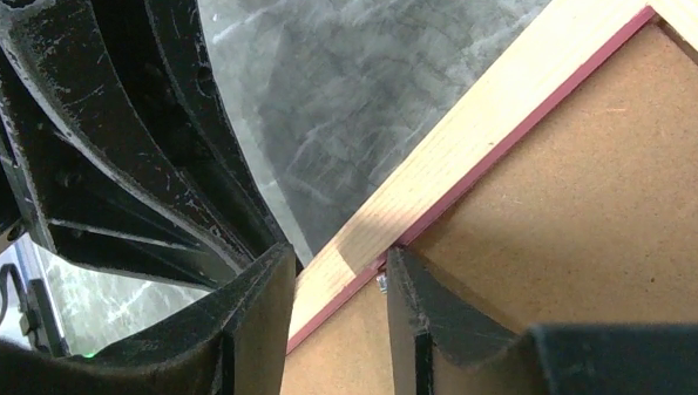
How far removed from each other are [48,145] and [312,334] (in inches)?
4.20

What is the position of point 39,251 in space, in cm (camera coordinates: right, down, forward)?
(-32.0, 5.6, 52.9)

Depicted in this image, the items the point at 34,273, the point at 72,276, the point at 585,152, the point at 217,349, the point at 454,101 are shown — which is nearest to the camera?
the point at 217,349

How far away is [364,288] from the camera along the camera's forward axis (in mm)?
168

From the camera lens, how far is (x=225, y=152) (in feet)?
0.532

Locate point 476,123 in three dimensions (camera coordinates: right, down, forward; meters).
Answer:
(0.031, -0.018, 0.124)

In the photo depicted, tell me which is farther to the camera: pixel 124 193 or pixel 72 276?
pixel 72 276

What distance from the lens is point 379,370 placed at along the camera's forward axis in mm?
166

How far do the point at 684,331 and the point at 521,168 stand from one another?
95mm

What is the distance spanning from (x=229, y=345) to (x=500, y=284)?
0.260ft

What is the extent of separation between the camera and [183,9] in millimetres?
143

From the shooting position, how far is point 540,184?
12.2cm

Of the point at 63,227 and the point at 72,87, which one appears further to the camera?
the point at 63,227

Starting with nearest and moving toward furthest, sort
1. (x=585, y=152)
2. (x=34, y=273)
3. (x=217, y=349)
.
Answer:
1. (x=217, y=349)
2. (x=585, y=152)
3. (x=34, y=273)

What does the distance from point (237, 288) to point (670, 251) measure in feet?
0.293

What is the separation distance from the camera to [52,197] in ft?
0.498

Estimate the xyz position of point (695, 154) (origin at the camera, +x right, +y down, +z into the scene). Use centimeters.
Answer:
(6.8, -0.9, 9.8)

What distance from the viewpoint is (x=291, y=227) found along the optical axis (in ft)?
0.689

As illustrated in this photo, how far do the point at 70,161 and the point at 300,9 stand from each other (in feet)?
0.325

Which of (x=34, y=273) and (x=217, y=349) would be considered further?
(x=34, y=273)

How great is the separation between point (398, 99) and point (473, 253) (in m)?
0.057

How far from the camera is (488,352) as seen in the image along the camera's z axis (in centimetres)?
7.1

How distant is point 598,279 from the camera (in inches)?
4.49
